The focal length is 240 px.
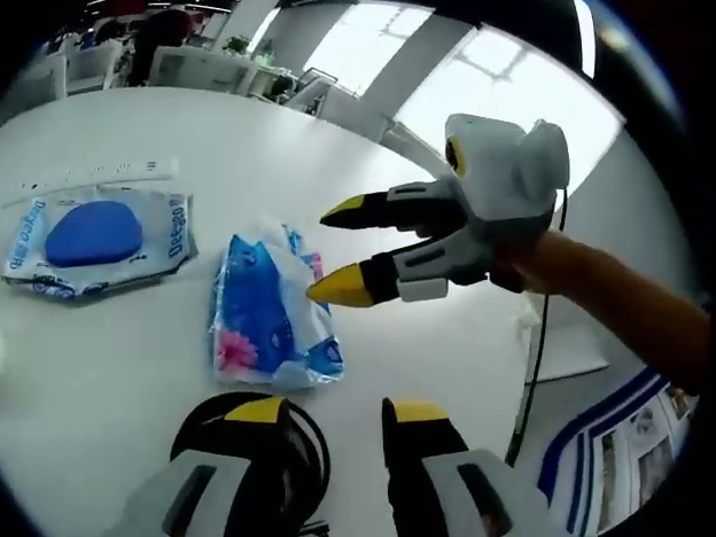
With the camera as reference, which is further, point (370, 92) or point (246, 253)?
point (370, 92)

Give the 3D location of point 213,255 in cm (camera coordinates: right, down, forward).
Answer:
(-13.4, -1.4, 20.0)

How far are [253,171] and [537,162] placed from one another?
1.133ft

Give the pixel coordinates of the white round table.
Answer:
[118, 372]

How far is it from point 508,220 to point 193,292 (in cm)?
22.8

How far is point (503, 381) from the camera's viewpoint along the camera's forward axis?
1.123ft

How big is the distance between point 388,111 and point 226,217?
2644mm

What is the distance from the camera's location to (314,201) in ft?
1.141

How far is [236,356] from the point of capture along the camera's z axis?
0.500 ft

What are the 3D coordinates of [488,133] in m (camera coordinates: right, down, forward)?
(0.073, -0.076, 0.107)

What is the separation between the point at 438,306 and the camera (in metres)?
0.355

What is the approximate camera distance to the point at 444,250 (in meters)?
0.160

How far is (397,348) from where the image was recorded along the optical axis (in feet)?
0.838

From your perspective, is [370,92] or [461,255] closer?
[461,255]

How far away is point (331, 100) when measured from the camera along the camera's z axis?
3.958 ft

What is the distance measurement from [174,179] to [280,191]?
15.0 centimetres

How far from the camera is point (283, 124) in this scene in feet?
1.675

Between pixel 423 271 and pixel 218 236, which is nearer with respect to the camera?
pixel 423 271
